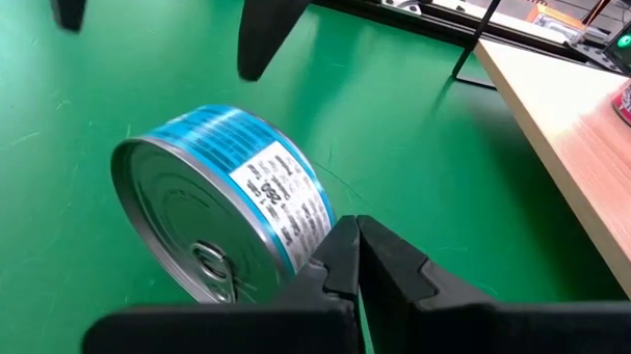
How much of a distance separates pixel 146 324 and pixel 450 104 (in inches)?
12.89

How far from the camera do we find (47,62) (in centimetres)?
22.7

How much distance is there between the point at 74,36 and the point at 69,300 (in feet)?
0.677

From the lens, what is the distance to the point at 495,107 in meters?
0.335

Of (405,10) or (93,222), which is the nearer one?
(93,222)

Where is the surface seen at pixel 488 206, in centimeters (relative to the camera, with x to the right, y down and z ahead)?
(12.3, 2.1, 23.7)

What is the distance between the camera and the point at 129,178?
4.70 inches

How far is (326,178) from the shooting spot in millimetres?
217

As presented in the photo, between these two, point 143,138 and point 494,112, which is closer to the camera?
point 143,138

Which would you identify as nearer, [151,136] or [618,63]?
[151,136]

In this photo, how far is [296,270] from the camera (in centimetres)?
9.9

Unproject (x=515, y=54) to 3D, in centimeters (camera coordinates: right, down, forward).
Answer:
(19.1, -11.8, 31.7)

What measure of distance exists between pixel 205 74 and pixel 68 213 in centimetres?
14.1

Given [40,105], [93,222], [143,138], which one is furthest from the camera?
[40,105]

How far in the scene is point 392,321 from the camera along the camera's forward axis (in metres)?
0.068

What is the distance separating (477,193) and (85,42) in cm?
30.8

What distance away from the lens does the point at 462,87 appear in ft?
1.131

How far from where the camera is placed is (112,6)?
0.291m

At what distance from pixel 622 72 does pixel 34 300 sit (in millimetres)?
626

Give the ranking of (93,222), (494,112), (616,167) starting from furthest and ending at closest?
(494,112)
(616,167)
(93,222)

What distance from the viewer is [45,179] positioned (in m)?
0.171

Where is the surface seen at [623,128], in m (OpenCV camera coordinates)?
(0.250, -0.040, 0.267)

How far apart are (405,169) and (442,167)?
33mm
